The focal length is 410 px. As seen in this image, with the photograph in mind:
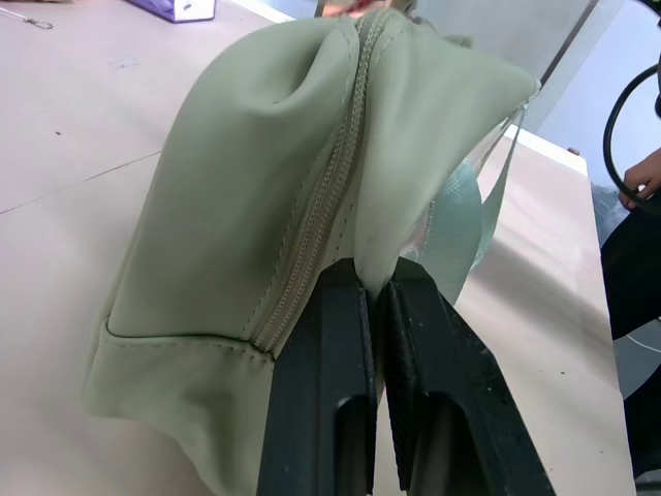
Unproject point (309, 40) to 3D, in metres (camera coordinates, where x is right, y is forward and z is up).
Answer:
(-0.006, 0.100, 0.051)

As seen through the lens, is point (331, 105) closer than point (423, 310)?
No

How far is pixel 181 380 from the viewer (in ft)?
0.38

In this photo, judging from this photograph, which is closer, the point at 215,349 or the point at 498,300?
the point at 215,349

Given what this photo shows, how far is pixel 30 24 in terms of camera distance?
1.358 ft

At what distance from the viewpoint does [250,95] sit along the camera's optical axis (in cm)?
9.3

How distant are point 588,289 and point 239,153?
14.97 inches

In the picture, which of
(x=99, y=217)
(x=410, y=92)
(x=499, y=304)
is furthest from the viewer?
(x=499, y=304)

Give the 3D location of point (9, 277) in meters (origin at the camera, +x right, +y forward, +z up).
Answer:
(-0.160, 0.200, -0.015)

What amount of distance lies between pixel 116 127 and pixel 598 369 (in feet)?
1.35

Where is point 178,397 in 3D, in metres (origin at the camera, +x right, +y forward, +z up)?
(-0.045, 0.119, -0.044)

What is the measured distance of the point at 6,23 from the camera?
1.311 ft

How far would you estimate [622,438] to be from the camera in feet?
0.81

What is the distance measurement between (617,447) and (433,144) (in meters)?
0.25

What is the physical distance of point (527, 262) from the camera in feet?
1.22

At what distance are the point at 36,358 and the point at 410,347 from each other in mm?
183

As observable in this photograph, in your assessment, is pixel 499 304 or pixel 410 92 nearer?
pixel 410 92

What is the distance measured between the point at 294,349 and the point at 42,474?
0.14m

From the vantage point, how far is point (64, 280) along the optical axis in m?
0.21

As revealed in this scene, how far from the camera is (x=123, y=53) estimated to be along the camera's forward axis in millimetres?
432

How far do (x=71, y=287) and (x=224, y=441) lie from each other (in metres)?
0.14

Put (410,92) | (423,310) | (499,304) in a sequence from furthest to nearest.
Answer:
(499,304), (410,92), (423,310)

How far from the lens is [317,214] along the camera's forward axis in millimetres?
102
